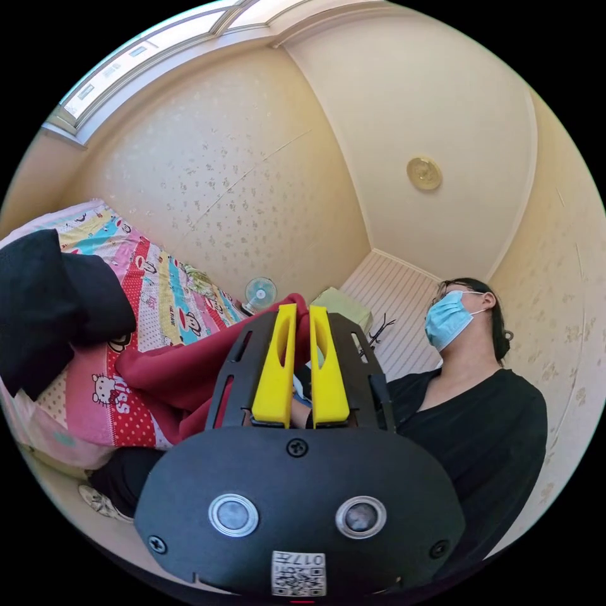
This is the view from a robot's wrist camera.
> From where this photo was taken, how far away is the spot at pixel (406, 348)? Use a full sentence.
Relative to the camera, the spot at pixel (406, 348) sits at a depth of 2.58 meters.
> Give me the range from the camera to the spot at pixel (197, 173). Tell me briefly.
The spot at pixel (197, 173) sits 1.20 meters from the camera.
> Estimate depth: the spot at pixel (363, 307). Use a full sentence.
The camera is separated from the spot at pixel (363, 307) by 2.90 meters.
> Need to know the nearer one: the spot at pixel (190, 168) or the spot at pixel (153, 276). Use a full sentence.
From the camera's viewpoint, the closer of the spot at pixel (190, 168) and the spot at pixel (153, 276) is the spot at pixel (153, 276).
